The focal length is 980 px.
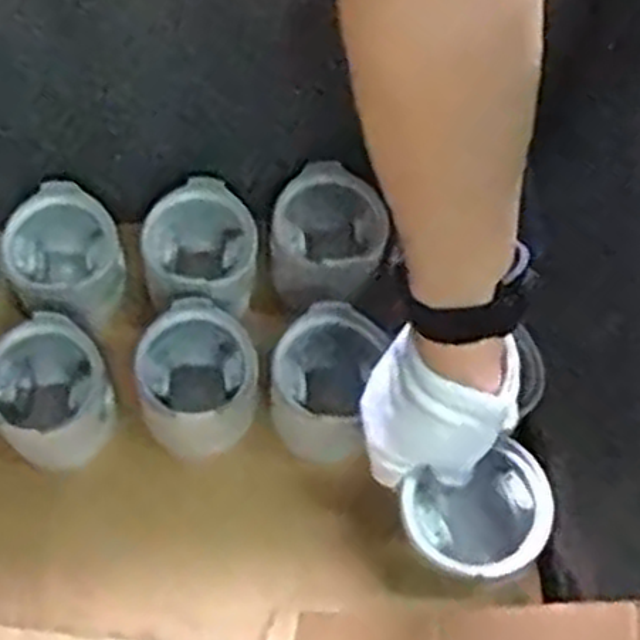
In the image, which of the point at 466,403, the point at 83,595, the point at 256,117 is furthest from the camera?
the point at 256,117

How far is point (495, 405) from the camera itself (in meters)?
0.504

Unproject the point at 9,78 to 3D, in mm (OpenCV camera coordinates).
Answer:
(-205, -159, 624)

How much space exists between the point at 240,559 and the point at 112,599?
0.091 meters

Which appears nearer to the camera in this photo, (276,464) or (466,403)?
(466,403)

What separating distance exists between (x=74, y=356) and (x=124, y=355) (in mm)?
55

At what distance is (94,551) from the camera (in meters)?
0.688

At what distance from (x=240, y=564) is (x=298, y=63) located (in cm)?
37.1

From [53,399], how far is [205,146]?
0.219 meters

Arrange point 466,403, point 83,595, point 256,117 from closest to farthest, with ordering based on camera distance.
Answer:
point 466,403 < point 83,595 < point 256,117

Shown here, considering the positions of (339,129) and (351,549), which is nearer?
(351,549)

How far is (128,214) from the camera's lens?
75.3 cm

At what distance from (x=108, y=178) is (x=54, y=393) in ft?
0.541

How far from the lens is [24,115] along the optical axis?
25.84 inches

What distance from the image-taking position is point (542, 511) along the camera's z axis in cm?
57.4

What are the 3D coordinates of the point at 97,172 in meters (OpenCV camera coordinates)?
(-0.166, -0.110, 0.715)

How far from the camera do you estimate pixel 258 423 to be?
72.4 cm

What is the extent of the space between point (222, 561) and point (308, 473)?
0.087 metres

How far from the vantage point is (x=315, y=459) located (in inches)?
28.33

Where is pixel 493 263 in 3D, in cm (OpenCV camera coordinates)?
(7.9, -2.6, 45.6)

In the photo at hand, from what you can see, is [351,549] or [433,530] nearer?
[433,530]

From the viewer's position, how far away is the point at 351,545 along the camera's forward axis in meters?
0.690

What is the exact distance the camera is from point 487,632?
0.490 meters
